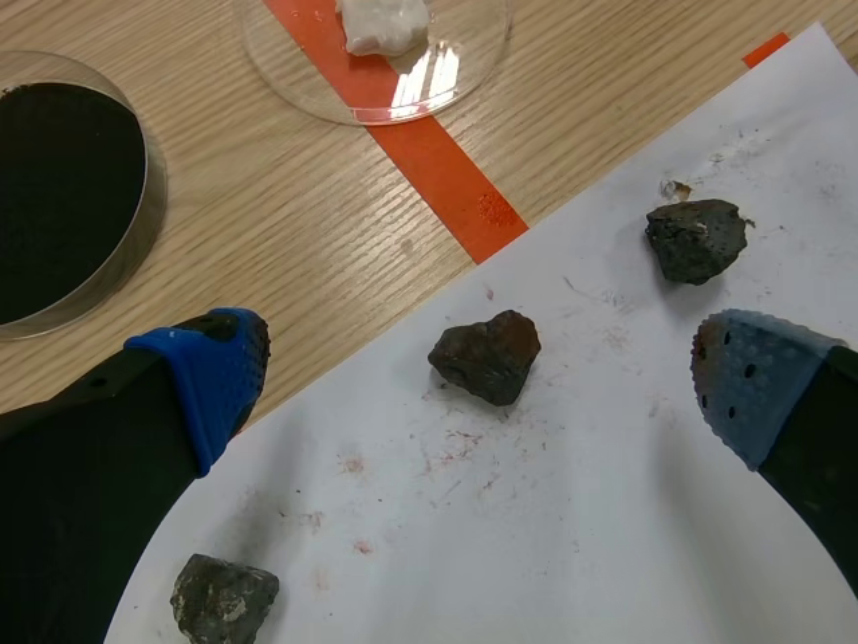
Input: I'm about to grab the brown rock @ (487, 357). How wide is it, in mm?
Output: 23 mm.
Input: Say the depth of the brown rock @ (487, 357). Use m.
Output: 0.130 m.
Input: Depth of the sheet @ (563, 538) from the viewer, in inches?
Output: 5.4 in.
